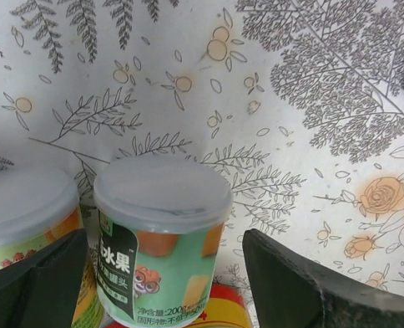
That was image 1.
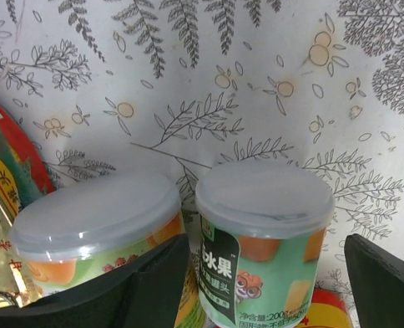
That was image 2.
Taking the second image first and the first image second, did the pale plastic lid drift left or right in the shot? Left
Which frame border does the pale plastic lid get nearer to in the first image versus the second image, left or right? Left
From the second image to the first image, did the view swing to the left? No
